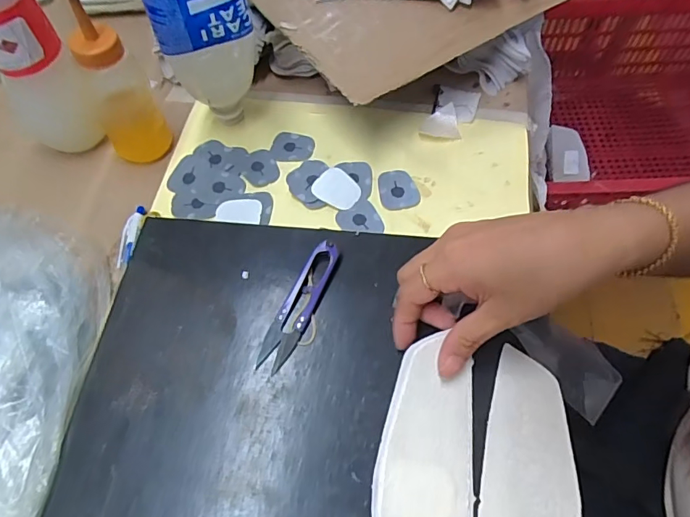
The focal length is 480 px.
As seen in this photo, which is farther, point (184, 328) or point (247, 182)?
point (247, 182)

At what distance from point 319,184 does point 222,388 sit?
184mm

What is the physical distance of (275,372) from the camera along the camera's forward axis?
0.318 metres

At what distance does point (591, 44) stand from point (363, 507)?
3.159ft

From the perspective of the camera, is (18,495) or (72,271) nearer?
(18,495)

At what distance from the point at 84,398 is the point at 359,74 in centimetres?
31.1

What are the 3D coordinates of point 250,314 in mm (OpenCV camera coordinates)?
(-66, 39, 336)

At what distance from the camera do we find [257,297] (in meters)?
0.343

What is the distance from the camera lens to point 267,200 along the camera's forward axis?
407 mm

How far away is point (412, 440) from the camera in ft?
0.953

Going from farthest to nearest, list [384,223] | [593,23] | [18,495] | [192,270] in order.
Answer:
1. [593,23]
2. [384,223]
3. [192,270]
4. [18,495]

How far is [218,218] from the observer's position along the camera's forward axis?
401 millimetres

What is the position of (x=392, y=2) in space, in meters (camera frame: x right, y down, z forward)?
(0.043, -0.230, 0.432)

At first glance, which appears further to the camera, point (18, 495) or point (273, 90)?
point (273, 90)

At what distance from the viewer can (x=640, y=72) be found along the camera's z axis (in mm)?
985

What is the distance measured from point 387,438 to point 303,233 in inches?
6.33

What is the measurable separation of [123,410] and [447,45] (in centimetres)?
37.5

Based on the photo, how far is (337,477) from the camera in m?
0.287

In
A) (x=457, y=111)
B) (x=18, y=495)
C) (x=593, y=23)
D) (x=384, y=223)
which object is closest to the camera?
(x=18, y=495)

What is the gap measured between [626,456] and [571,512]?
135 millimetres

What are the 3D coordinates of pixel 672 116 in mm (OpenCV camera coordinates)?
(651, -283, 957)

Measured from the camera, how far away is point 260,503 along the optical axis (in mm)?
282

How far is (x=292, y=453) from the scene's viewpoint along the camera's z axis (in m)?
0.293
